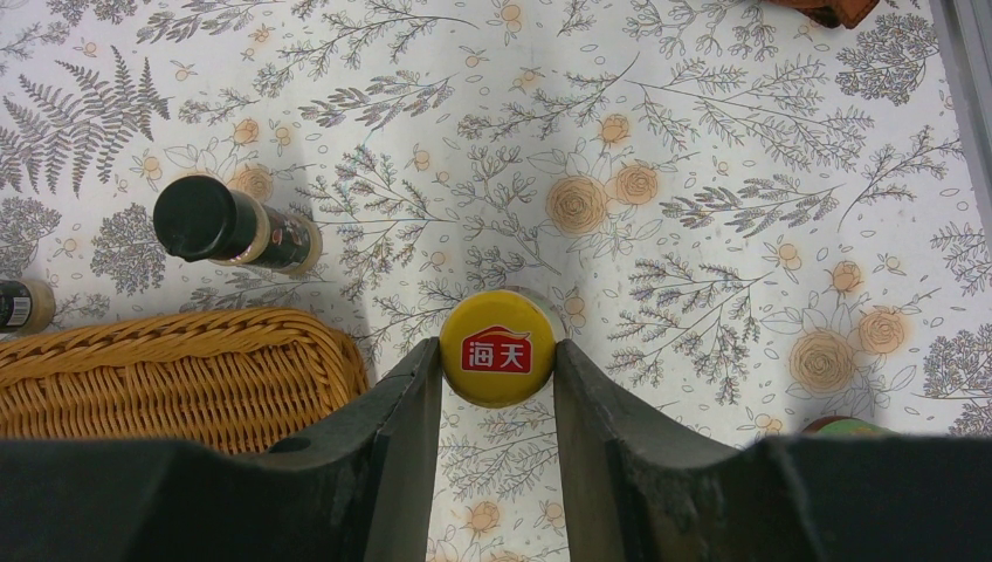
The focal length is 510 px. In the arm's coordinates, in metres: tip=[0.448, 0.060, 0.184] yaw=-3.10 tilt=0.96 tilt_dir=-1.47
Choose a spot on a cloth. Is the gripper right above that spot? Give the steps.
Cloth: pixel (673, 160)
Going straight down, the gripper lands at: (498, 348)
Error right in the image ≈ 0.098 m
Error up in the image ≈ 0.114 m
Image right, in the arm's axes = (cos(yaw), sin(yaw)) = (cos(-3.10), sin(-3.10)) = (-0.999, -0.042)
Image up, in the arm's axes = (-sin(yaw), cos(yaw)) = (0.042, -0.999)
Move = error right * image right + error up * image up = 0.098 * (-0.999, -0.042) + 0.114 * (0.042, -0.999) = (-0.093, -0.118) m
Target = tip + move = (0.448, 0.060) + (-0.093, -0.118) = (0.355, -0.058) m
Distance to move = sqrt((-0.093)^2 + (-0.118)^2) = 0.150 m
Lined up (within 0.02 m)? 0.150 >= 0.02, so no
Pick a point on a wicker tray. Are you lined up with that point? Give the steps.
Wicker tray: pixel (225, 377)
Going straight down, the gripper lands at: (498, 348)
Error right in the image ≈ -0.195 m
Error up in the image ≈ -0.026 m
Image right, in the arm's axes = (cos(yaw), sin(yaw)) = (cos(-3.10), sin(-3.10)) = (-0.999, -0.042)
Image up, in the arm's axes = (-sin(yaw), cos(yaw)) = (0.042, -0.999)
Move = error right * image right + error up * image up = -0.195 * (-0.999, -0.042) + (-0.026) * (0.042, -0.999) = (0.194, 0.034) m
Target = tip + move = (0.448, 0.060) + (0.194, 0.034) = (0.642, 0.094) m
Distance to move = sqrt(0.194^2 + 0.034^2) = 0.197 m
Lined up (within 0.02 m)? 0.197 >= 0.02, so no
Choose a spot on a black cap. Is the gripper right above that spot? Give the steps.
Black cap: pixel (205, 221)
Going straight down, the gripper lands at: (498, 348)
Error right in the image ≈ -0.145 m
Error up in the image ≈ 0.056 m
Image right, in the arm's axes = (cos(yaw), sin(yaw)) = (cos(-3.10), sin(-3.10)) = (-0.999, -0.042)
Image up, in the arm's axes = (-sin(yaw), cos(yaw)) = (0.042, -0.999)
Move = error right * image right + error up * image up = -0.145 * (-0.999, -0.042) + 0.056 * (0.042, -0.999) = (0.147, -0.050) m
Target = tip + move = (0.448, 0.060) + (0.147, -0.050) = (0.595, 0.010) m
Distance to move = sqrt(0.147^2 + (-0.050)^2) = 0.155 m
Lined up (within 0.02 m)? 0.155 >= 0.02, so no
